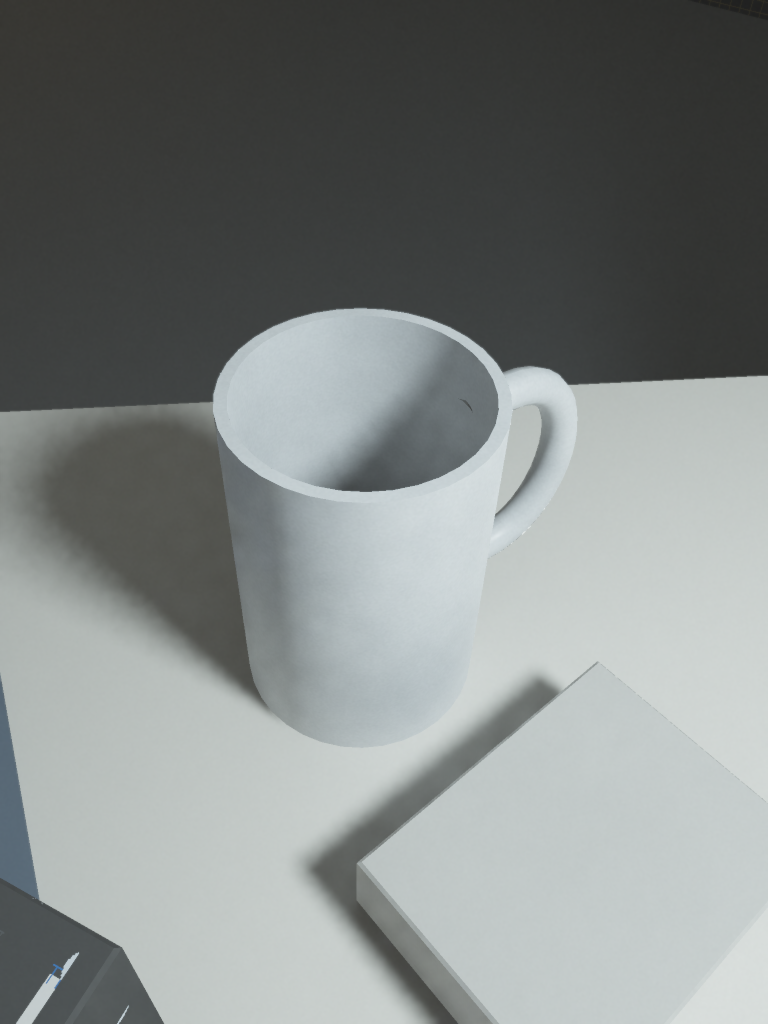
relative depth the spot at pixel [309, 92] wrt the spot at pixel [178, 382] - 0.713 m
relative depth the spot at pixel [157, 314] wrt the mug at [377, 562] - 1.285 m
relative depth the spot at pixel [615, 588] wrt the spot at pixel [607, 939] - 0.096 m
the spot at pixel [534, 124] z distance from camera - 1.993 m
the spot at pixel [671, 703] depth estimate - 0.264 m
